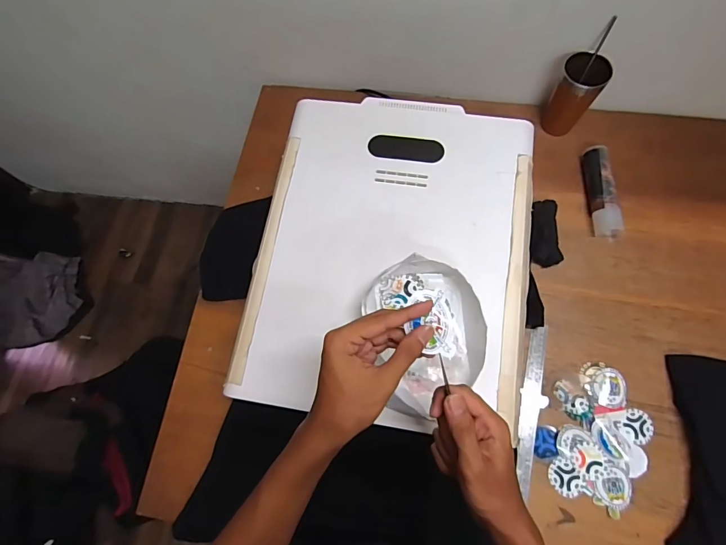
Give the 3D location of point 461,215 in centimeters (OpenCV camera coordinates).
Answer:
(15.1, -8.6, 59.8)

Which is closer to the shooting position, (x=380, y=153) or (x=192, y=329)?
(x=380, y=153)

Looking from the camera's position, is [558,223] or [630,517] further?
[558,223]

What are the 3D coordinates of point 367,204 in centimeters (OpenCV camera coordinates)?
(0.7, -10.6, 61.5)

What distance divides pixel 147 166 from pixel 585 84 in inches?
67.48

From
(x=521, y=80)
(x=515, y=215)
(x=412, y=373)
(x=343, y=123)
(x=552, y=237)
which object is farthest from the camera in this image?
(x=521, y=80)

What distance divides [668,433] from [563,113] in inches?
23.66

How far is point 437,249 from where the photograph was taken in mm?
583

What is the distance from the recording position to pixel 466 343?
53.9 cm

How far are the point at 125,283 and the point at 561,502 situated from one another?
169.0cm

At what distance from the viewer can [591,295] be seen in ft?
2.359

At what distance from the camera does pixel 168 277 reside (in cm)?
165.7

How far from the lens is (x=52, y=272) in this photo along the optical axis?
163.5cm

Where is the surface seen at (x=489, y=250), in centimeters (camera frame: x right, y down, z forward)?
(18.6, -3.3, 57.7)

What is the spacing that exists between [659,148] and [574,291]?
14.61 inches

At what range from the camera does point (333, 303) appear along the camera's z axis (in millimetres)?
564

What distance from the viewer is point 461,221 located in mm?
595

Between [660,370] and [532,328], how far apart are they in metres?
0.218

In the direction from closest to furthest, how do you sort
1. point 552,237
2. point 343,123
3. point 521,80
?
point 343,123, point 552,237, point 521,80

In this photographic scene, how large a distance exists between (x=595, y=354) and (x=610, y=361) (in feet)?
0.084

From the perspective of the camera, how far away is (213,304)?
2.450 ft

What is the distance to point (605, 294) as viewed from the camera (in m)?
0.716
